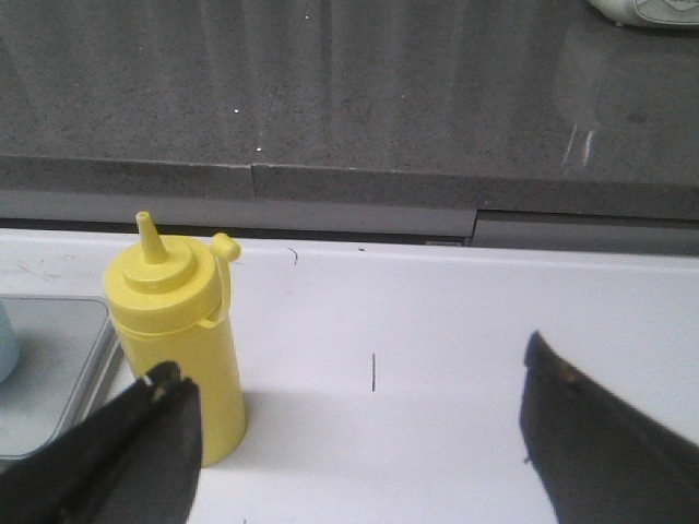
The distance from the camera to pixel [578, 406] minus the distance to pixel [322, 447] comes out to -0.30m.
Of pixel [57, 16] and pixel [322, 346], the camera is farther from pixel [57, 16].
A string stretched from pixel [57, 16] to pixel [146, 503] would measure 0.89m.
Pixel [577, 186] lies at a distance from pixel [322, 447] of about 0.33m.
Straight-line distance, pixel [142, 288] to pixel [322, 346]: 0.21m.
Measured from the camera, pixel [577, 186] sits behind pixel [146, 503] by 0.41m.
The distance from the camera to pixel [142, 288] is 0.27m.
